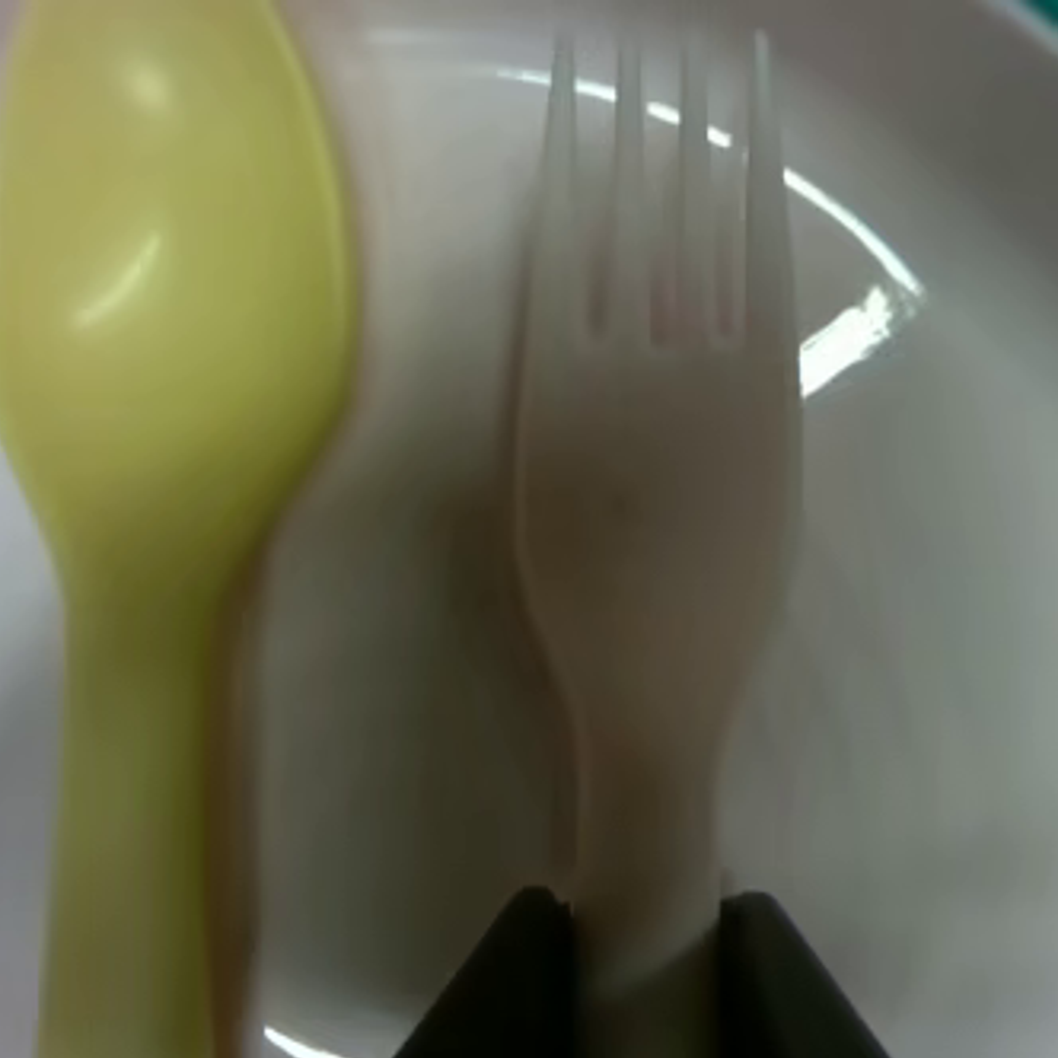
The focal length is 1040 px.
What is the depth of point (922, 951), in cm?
10.7
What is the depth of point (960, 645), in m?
0.105
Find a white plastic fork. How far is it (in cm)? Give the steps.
Pixel: (661, 399)
Endpoints: (524, 586), (782, 586)
Size in pixels = 782 - 524 = 258 px
True size ~ 2.5 cm
Depth = focal length * true size / size in pixels = 1040 * 2.5 / 258 = 10.1 cm
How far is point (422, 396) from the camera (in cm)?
10.0
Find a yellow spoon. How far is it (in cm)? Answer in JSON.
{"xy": [164, 250], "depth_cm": 9.2}
